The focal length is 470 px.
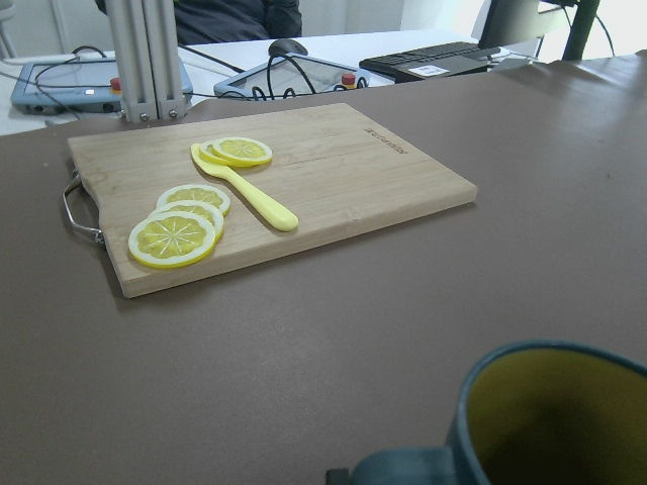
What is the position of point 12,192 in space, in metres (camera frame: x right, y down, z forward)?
(-0.270, -0.046, 0.406)

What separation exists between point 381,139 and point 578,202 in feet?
0.704

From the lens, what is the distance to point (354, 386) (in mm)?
275

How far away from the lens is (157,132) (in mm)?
489

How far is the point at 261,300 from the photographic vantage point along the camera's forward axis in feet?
1.068

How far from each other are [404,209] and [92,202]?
0.270 metres

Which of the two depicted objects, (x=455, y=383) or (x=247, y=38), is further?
(x=247, y=38)

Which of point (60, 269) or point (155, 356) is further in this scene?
point (60, 269)

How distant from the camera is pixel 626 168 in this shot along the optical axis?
564 millimetres

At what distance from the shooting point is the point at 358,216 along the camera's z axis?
1.285 ft

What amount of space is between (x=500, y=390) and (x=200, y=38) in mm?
1567

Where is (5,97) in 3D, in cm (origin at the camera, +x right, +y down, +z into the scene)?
(-57.4, -26.7, 84.3)

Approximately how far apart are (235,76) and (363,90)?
0.340m

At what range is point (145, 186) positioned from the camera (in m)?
0.400

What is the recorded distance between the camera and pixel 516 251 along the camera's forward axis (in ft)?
1.322

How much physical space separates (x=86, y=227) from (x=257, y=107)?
0.972ft

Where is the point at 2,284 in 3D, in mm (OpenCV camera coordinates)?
(-217, 26, 316)

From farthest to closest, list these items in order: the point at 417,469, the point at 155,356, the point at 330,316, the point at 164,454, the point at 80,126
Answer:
the point at 80,126, the point at 330,316, the point at 155,356, the point at 164,454, the point at 417,469

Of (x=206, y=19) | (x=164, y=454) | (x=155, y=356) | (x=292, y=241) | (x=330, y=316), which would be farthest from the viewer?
(x=206, y=19)

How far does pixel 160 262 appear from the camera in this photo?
313 mm

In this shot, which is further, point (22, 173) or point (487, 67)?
point (487, 67)

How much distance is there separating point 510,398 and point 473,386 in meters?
0.024

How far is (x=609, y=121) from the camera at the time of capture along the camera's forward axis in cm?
69.7
